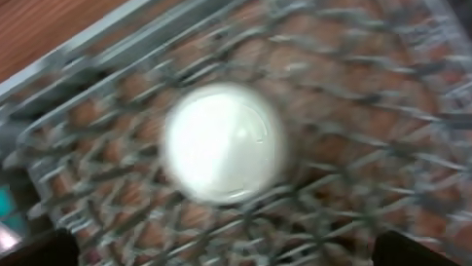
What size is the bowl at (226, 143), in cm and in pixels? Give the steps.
True size: about 10.2 cm
Opposite edges: (166, 172), (278, 116)
Size in pixels = sqrt((278 - 166)^2 + (172 - 116)^2) = 125 px
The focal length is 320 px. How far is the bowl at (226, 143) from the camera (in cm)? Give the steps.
Distance = focal length * true size / size in pixels = 320 * 10.2 / 125 = 26.1 cm
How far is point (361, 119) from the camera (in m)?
0.317
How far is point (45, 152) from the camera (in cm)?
36.9
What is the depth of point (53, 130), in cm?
36.6
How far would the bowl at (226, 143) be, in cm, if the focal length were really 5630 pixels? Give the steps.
Distance = focal length * true size / size in pixels = 5630 * 10.2 / 125 = 459.4 cm
